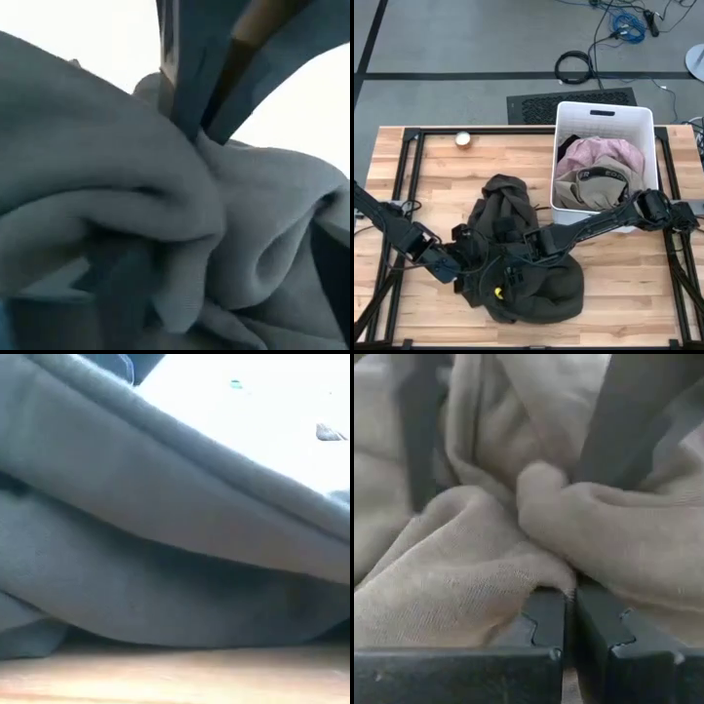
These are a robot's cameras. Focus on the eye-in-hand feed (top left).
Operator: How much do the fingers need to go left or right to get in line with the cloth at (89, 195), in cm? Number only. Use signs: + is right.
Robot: -4.6
